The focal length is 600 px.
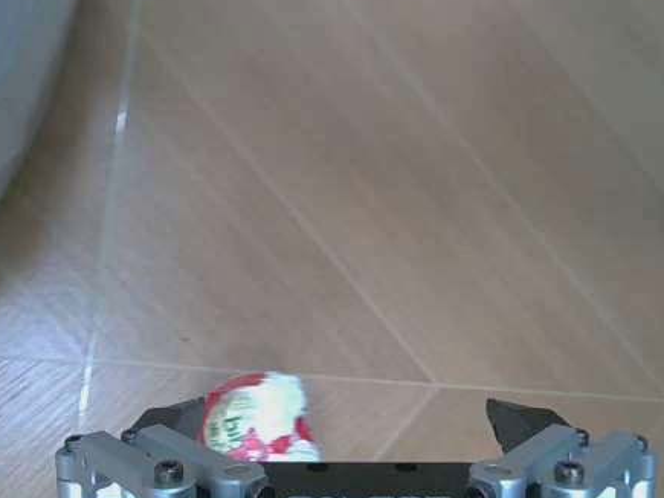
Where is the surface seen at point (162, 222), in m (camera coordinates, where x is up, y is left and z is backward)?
(0.015, 0.095, -0.334)

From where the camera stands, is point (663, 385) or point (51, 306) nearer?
point (51, 306)

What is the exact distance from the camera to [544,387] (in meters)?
0.395

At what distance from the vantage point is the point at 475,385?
0.377 metres

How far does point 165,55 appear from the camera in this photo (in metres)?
0.366

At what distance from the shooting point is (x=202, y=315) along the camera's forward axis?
1.073 feet

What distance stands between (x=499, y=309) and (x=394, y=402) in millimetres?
102

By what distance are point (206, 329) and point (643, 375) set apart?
313mm

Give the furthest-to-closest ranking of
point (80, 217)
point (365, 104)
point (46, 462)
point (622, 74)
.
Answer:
point (622, 74), point (365, 104), point (80, 217), point (46, 462)

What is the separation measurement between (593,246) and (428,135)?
0.151 meters

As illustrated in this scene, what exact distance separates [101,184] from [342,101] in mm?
165

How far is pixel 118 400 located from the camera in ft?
0.980

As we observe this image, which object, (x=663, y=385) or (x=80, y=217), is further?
(x=663, y=385)

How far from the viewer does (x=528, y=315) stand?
40.7 cm

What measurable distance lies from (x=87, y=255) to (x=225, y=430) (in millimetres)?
121

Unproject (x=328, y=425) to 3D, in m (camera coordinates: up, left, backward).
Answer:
(-0.100, 0.002, -0.336)

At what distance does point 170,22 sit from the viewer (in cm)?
37.4

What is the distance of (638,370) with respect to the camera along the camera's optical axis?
427 millimetres

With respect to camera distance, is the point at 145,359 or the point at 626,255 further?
the point at 626,255

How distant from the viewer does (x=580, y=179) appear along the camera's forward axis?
464mm

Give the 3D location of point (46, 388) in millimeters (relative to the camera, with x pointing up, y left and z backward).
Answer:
(-69, 141, -288)

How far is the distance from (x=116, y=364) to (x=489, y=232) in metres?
0.256

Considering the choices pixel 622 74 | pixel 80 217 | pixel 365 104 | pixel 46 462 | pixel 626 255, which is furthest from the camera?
pixel 622 74
